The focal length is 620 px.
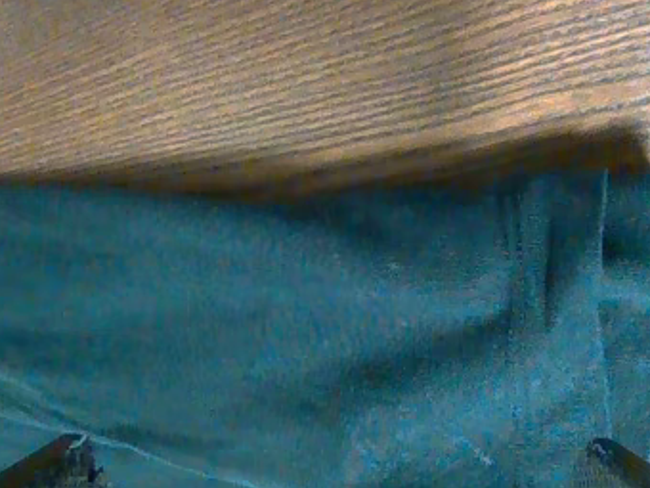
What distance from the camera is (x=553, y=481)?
0.17 meters

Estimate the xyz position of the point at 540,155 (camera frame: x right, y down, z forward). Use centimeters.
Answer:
(5.4, -2.2, 15.3)

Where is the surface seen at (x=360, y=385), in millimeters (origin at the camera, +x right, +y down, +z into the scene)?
(11, 43, 190)

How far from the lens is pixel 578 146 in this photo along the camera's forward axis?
14.9 cm

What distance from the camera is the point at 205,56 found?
0.610ft

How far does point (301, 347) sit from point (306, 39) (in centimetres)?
9.3

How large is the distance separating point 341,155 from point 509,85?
0.05 metres

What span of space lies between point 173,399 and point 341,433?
0.226ft

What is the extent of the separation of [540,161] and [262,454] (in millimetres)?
133

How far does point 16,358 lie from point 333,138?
0.18m

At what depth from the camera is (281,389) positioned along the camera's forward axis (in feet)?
0.67

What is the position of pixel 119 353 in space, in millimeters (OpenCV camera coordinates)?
(-78, 42, 238)

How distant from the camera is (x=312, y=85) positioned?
174 millimetres

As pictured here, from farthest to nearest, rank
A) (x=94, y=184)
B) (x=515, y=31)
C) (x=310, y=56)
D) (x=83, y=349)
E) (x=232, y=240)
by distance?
(x=83, y=349), (x=94, y=184), (x=232, y=240), (x=310, y=56), (x=515, y=31)

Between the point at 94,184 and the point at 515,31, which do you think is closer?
the point at 515,31

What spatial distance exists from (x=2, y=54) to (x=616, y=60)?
20.1cm

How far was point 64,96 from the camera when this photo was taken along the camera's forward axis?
21.6 cm

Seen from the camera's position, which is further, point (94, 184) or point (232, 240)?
point (94, 184)

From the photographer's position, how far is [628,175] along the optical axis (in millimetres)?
146

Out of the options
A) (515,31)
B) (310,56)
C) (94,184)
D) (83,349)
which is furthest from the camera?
(83,349)

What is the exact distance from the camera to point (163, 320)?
0.730 ft

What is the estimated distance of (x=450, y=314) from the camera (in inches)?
6.58

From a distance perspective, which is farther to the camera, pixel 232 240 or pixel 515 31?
pixel 232 240
